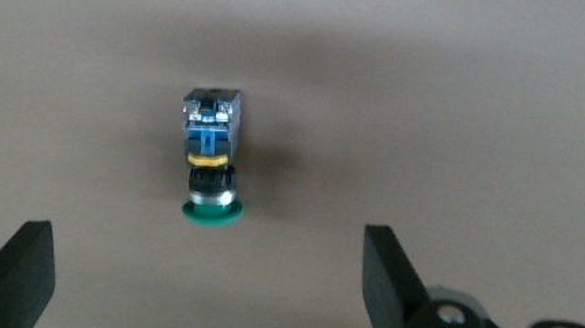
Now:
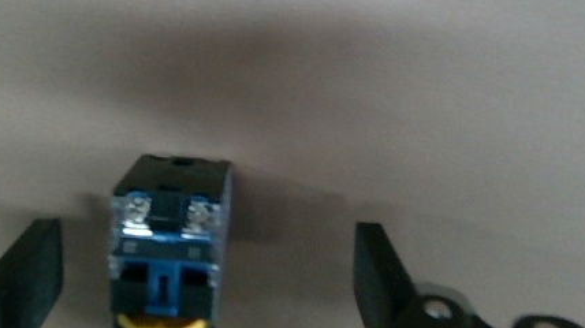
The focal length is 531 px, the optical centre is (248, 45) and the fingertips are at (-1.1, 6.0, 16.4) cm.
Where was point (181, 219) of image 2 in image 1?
[214, 111]
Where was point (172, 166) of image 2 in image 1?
[210, 91]
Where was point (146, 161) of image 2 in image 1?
[197, 91]
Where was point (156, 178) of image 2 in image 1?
[202, 95]
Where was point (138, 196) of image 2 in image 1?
[194, 102]
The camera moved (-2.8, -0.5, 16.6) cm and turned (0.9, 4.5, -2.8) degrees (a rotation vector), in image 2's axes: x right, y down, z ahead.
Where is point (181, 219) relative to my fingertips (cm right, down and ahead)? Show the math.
Match in image 1: (214, 111)
Lens distortion: small
Without the rotation = (214, 111) rotated by (-0.9, -4.5, 2.8) degrees = (168, 117)
Shift in y = 117 − 219 = -102 px
Pixels from centre = 117 − 45 = 72 px
Depth = (focal length × move down − pixels from centre × move ahead) / shift = (531 × (-0.5) − 72 × 16.6) / (-102) = (-265.5 − 1195.2) / (-102) = -1460.7 / (-102) = 14.3 cm
Right of the camera = (x − centre x) × depth / focal length = (181 − 248) × 14.3 / 531 = -1.8 cm
Down from the camera = (y − centre y) × depth / focal length = (219 − 45) × 14.3 / 531 = 4.7 cm
Offset = (right, down, depth) − fingertips = (-1.8, 4.7, 14.3) − (-1.1, 6.0, 16.4) = (-0.7, -1.3, -2.1) cm
Between the fingers? maybe
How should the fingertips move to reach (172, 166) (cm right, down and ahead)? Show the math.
Match in image 1: (210, 91)
Lens distortion: small
Without the rotation = (210, 91) rotated by (-0.9, -4.5, 2.8) degrees = (165, 97)
Shift in y = 97 − 166 = -69 px
Pixels from centre = 97 − 45 = 52 px
Depth = (focal length × move down − pixels from centre × move ahead) / shift = (531 × (-0.5) − 52 × 16.6) / (-69) = (-265.5 − 863.2) / (-69) = -1128.7 / (-69) = 16.4 cm
Right of the camera = (x − centre x) × depth / focal length = (172 − 248) × 16.4 / 531 = -2.3 cm
Down from the camera = (y − centre y) × depth / focal length = (166 − 45) × 16.4 / 531 = 3.7 cm
Offset = (right, down, depth) − fingertips = (-2.3, 3.7, 16.4) − (-1.1, 6.0, 16.4) = (-1.2, -2.3, 0.0) cm
Between the fingers? no
